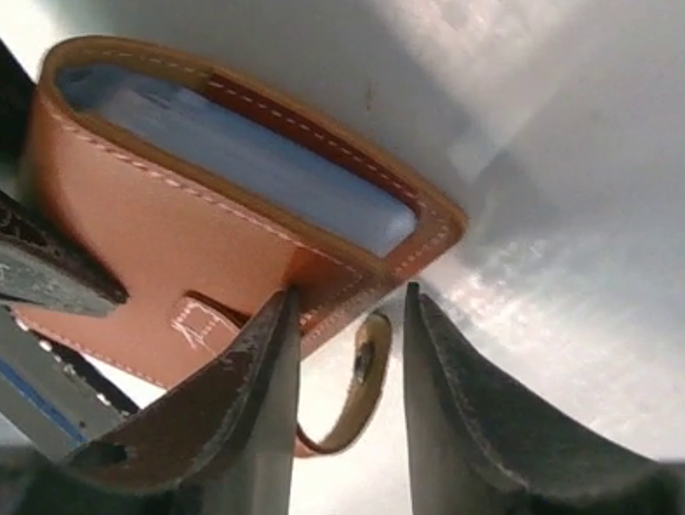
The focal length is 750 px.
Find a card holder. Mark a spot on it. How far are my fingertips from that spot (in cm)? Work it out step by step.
Where the fingertips would meet: at (351, 304), depth ≈ 14.9 cm
Card holder: at (202, 246), depth ≈ 14.5 cm
Ahead = object depth - fingertip depth = 14.5 - 14.9 = -0.4 cm
Right of the fingertips ≈ -2.9 cm
Down from the fingertips ≈ -1.2 cm
Straight-line distance = √(ahead² + right² + down²) = √((-0.4)² + (-2.9)² + (-1.2)²) = 3.2 cm
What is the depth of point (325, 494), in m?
0.257
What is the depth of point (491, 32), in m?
0.122
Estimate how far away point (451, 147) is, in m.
0.140
